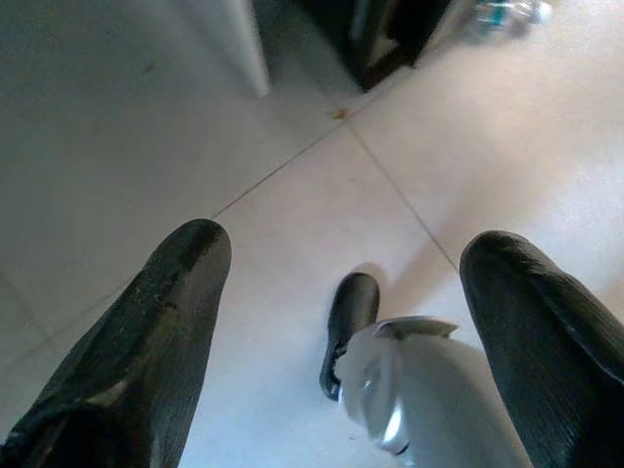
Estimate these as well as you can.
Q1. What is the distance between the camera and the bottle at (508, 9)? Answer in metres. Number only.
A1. 0.637

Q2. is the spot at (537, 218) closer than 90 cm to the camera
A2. yes

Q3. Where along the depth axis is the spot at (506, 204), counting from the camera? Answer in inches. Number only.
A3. 24.7

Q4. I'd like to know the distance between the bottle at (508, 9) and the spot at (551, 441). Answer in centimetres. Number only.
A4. 73.9

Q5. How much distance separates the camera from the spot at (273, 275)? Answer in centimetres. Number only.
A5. 62.5

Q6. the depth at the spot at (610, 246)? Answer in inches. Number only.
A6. 24.5

